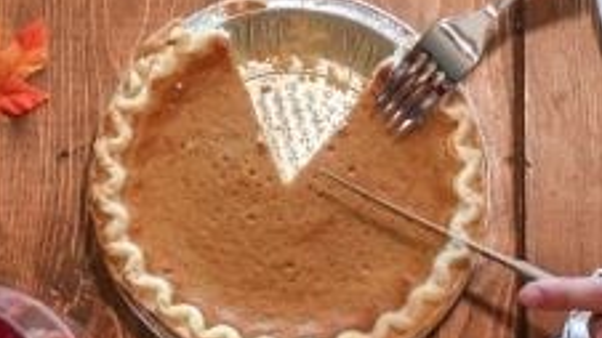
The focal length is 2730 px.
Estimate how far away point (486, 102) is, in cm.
155.4
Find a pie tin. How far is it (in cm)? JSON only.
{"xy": [299, 115], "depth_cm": 155.2}
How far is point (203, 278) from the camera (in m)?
1.537
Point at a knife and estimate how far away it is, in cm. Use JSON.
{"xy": [443, 230], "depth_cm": 152.5}
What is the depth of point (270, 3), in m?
1.547
